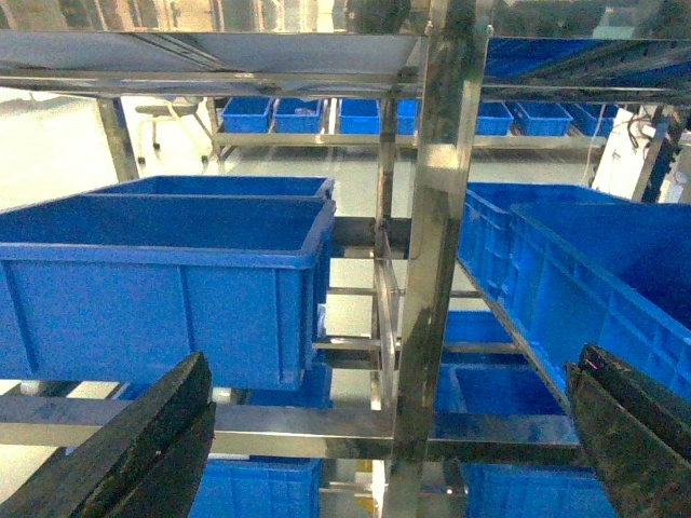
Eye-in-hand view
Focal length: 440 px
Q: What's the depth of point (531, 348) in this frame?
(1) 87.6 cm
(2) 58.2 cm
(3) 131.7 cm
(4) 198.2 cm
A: (2)
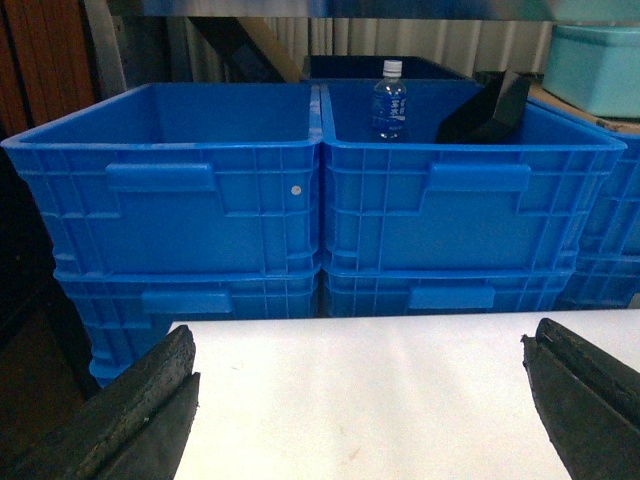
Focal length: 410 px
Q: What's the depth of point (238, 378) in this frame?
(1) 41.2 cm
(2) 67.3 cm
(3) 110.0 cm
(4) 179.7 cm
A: (1)
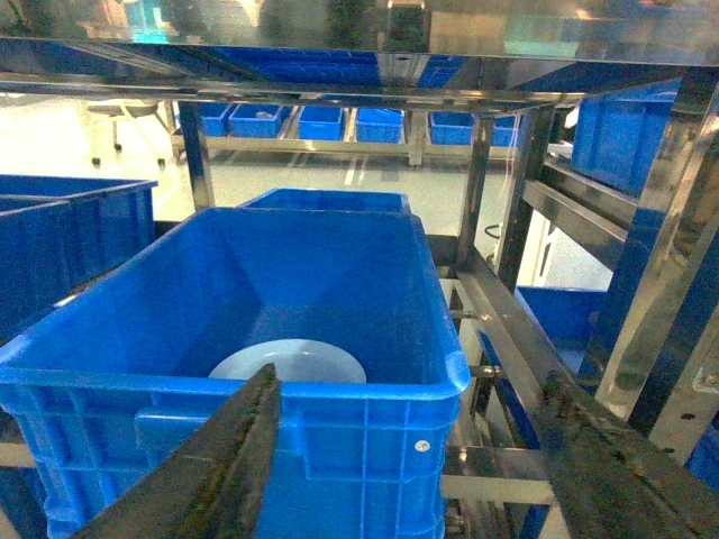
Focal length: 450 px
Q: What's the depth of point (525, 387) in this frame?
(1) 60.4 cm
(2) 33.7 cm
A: (1)
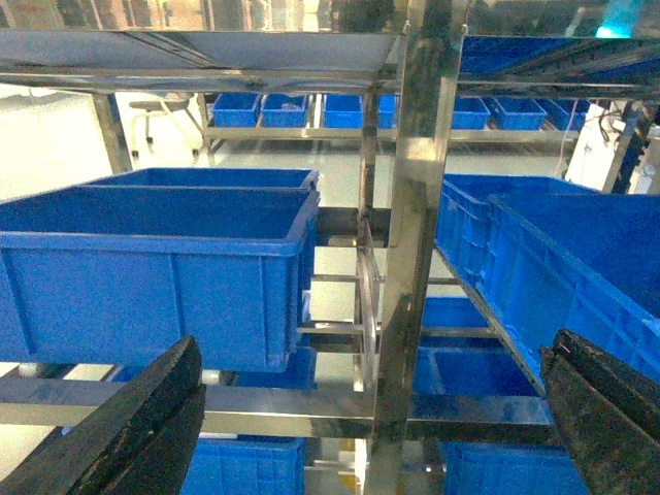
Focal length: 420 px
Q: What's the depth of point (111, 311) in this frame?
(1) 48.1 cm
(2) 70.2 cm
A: (1)
